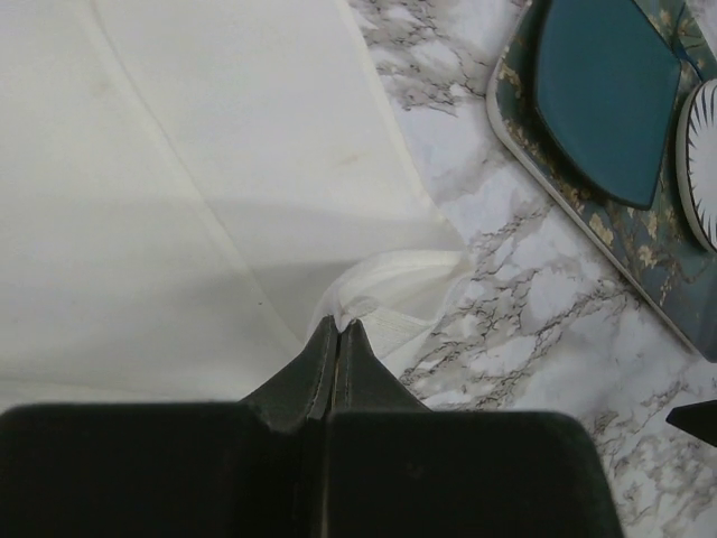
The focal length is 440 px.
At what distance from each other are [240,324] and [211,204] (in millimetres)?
66

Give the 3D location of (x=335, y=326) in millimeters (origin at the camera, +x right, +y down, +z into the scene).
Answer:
(-8, 16, 135)

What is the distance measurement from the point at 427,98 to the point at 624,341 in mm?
309

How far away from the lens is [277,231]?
0.814ft

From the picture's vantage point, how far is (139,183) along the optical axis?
0.212 meters

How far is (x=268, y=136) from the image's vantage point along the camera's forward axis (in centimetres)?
24.6

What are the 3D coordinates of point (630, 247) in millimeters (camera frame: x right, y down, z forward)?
(260, -26, 421)

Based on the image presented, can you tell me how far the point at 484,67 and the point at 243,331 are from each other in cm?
26.5

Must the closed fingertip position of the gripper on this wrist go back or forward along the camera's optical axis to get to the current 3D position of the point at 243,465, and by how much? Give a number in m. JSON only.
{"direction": "back", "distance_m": 0.109}

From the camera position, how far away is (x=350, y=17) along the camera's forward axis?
27.1cm

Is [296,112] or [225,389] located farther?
[296,112]

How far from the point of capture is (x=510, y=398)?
344mm

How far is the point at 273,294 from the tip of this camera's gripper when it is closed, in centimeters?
10.7

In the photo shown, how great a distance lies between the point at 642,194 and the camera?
390mm

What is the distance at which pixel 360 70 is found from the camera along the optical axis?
27.6 centimetres

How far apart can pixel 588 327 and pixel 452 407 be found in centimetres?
17.2

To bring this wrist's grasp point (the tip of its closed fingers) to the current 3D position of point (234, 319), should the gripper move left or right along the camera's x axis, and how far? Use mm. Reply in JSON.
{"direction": "left", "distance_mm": 62}

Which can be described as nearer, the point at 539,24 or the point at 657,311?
the point at 539,24

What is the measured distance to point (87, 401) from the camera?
0.657ft

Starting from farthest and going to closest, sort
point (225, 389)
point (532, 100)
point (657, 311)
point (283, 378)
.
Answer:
point (657, 311), point (532, 100), point (225, 389), point (283, 378)

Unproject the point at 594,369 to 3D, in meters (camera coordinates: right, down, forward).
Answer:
(0.214, 0.087, 0.400)

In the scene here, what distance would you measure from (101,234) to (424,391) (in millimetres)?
215

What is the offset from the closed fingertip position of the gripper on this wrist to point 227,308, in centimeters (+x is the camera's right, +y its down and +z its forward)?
(-6.5, 0.0, 8.5)

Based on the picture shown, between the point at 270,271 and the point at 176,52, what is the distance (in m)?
0.122

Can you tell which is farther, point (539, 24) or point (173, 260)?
point (539, 24)

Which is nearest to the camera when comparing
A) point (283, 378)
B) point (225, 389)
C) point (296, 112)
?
point (283, 378)

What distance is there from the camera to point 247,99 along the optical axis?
0.785 ft
